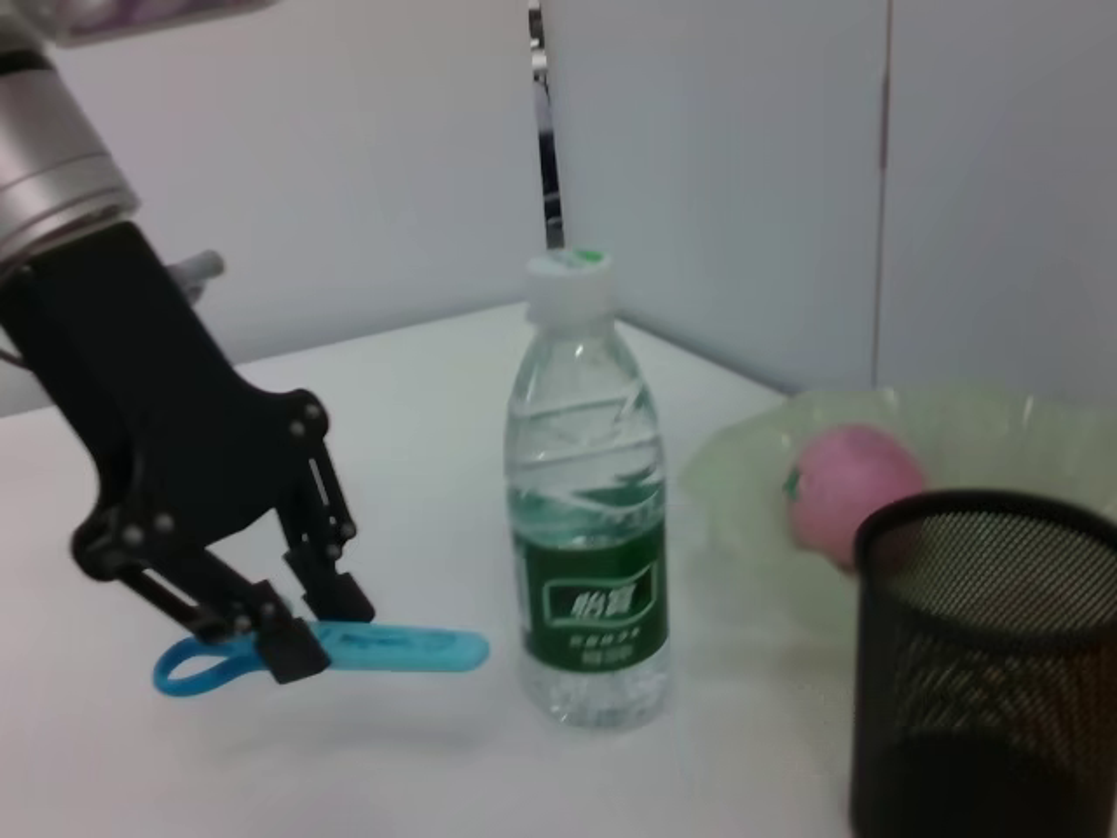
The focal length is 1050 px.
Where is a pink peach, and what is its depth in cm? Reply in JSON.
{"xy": [850, 491], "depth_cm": 47.5}
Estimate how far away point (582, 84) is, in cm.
83.6
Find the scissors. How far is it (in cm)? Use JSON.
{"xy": [393, 652], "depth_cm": 35.9}
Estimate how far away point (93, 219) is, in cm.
29.6
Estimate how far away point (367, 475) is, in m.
0.638
